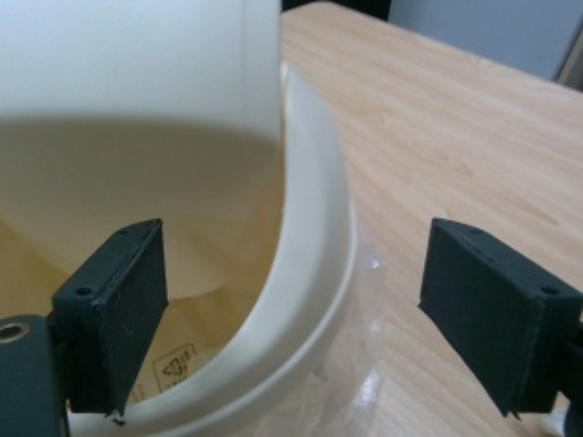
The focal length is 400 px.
How far is the spot at <297, 122> from where the picture was taken?
A. 0.091 metres
B. 0.164 metres
C. 0.295 metres
A
How far is the spot at <15, 286> from where the picture was taken?
A. 0.045 metres
B. 0.126 metres
C. 0.211 metres
D. 0.076 metres
B
How far is the spot at <441, 155> from where the picture was taken?
A. 0.359 metres
B. 1.587 metres
C. 0.171 metres
D. 0.755 metres
A
How far is the spot at <208, 188> from where the picture was taken?
A. 0.096 metres
B. 0.202 metres
C. 0.139 metres
A
How far is the spot at <112, 397> from where the picture was taken?
A. 0.065 metres
B. 0.034 metres
A
How far is the spot at <283, 355> from where the picture was taken?
A. 0.200 metres
B. 0.434 metres
C. 0.092 metres
C
What depth would a depth sensor at the camera report for the spot at <337, 355>?
A. 0.406 metres
B. 0.206 metres
C. 0.147 metres
D. 0.289 metres
C
Could you tell me how far apart the spot at <283, 355> and the spot at <112, 397> really are?
A. 0.060 metres
B. 0.040 metres
B
